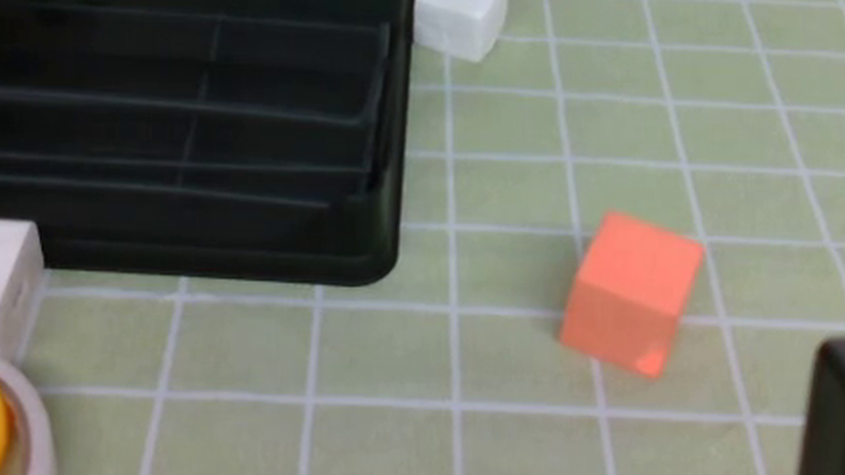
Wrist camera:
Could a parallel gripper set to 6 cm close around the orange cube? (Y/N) Y
